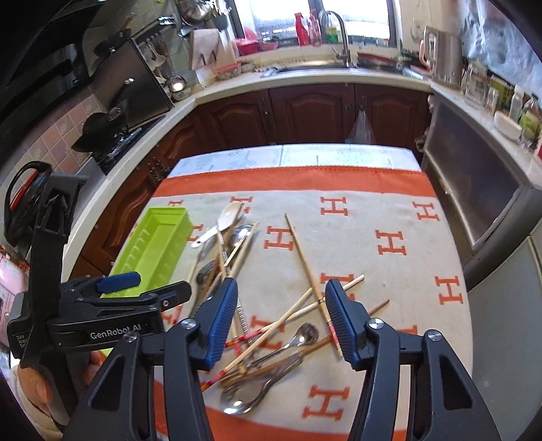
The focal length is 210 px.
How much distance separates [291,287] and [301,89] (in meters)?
0.81

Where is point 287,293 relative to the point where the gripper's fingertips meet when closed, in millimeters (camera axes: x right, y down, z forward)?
(8, 45, 143)

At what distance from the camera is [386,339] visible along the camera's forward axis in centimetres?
6.6

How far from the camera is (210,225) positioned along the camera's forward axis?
0.37m

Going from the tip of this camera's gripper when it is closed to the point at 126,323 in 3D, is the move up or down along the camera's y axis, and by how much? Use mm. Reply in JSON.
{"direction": "down", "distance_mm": 22}

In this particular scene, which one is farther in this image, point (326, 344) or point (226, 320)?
point (326, 344)

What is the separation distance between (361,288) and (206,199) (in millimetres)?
347

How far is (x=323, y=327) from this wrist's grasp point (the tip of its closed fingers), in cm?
14.3

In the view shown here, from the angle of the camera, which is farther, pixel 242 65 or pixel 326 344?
pixel 242 65

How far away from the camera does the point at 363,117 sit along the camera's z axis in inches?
29.72

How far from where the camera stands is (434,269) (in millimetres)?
244

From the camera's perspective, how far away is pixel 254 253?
32.0 centimetres

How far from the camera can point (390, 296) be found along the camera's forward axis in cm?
23.9

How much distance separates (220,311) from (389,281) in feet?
0.80

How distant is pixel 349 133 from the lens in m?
0.85

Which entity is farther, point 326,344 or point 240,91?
point 240,91

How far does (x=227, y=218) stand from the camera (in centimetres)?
36.2

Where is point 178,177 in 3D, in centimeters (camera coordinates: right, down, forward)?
(-28.1, -15.1, 50.7)

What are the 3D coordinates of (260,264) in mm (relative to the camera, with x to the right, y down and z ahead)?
(-29, 47, 306)

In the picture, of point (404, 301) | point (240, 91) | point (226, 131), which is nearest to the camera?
point (404, 301)

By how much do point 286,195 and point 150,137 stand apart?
1.831ft

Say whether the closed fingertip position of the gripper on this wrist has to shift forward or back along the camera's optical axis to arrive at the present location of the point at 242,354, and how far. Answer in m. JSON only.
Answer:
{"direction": "forward", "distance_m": 0.083}

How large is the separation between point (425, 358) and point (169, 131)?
90.3 cm

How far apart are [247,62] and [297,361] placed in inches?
57.88

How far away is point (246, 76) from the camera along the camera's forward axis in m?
0.87

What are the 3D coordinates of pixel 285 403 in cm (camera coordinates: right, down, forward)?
(0.6, 20.0, 18.4)

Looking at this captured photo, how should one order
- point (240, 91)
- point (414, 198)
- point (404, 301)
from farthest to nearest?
point (240, 91) → point (414, 198) → point (404, 301)
